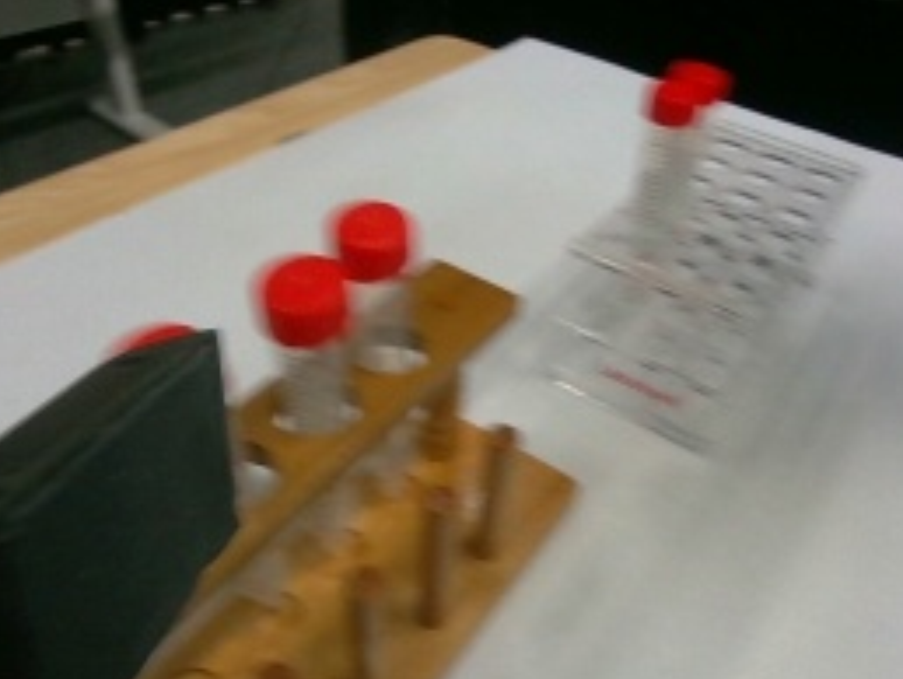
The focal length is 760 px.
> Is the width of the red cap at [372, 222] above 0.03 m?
no
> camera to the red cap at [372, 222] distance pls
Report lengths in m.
about 0.186 m
